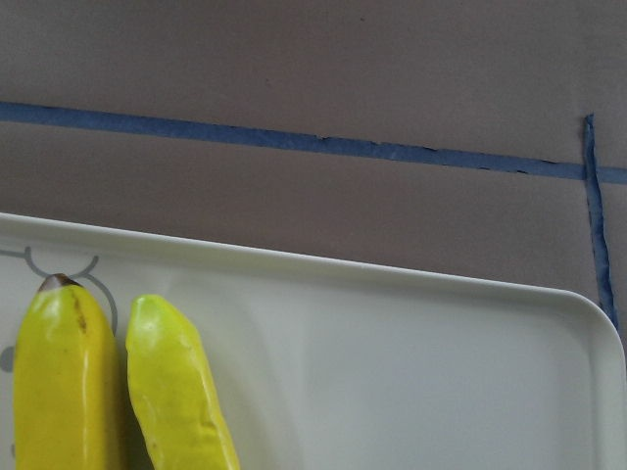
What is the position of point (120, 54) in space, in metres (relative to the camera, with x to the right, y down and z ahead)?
(-0.101, -0.095, 0.236)

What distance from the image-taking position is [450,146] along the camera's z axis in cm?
25.9

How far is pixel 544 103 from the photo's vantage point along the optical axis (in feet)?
0.911

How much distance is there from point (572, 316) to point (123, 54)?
0.273 metres

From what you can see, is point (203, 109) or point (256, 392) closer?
point (256, 392)

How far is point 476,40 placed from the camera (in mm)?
279

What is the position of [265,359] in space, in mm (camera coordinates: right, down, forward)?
(-22, 57, 213)

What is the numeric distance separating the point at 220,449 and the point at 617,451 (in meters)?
0.201

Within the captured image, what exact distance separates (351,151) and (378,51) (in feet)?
0.217

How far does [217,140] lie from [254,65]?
4.9 centimetres

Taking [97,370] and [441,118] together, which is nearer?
[97,370]

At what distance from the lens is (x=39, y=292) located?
18.0 cm

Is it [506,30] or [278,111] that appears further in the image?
[506,30]

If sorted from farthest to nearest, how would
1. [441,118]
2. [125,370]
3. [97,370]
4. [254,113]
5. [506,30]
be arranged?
1. [506,30]
2. [441,118]
3. [254,113]
4. [125,370]
5. [97,370]

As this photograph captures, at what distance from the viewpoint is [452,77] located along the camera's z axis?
10.62 inches

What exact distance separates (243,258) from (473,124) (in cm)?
15.5

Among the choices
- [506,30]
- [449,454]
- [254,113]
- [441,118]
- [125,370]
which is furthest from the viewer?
[506,30]

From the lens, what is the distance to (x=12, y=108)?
0.721 feet

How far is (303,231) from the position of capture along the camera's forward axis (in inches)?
9.14

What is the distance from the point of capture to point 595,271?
10.15 inches

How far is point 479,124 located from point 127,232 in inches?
7.90

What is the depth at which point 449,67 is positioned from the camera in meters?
0.271

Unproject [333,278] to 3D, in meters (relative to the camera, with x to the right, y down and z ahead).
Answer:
(0.010, 0.020, 0.226)
